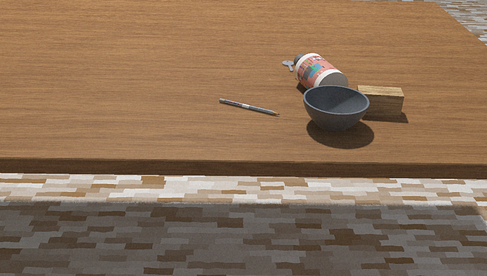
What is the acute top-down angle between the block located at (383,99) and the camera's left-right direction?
5°.
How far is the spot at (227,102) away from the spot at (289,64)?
233mm.
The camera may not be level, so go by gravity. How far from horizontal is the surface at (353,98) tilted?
69°.
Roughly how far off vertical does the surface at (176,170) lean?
0°.
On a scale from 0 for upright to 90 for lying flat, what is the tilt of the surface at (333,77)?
0°.
